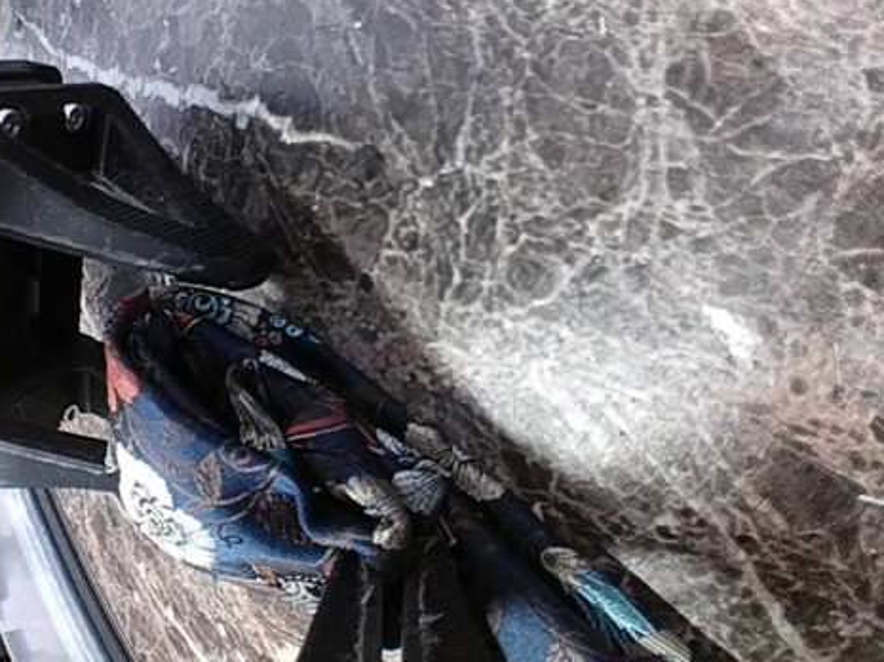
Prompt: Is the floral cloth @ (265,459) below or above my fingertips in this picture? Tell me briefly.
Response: The floral cloth @ (265,459) appears above the fingertips in the picture.

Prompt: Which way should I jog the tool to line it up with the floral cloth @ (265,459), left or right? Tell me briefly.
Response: To bring the tool in line with the floral cloth @ (265,459), nudge it left.

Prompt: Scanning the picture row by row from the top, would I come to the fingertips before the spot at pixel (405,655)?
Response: Yes.

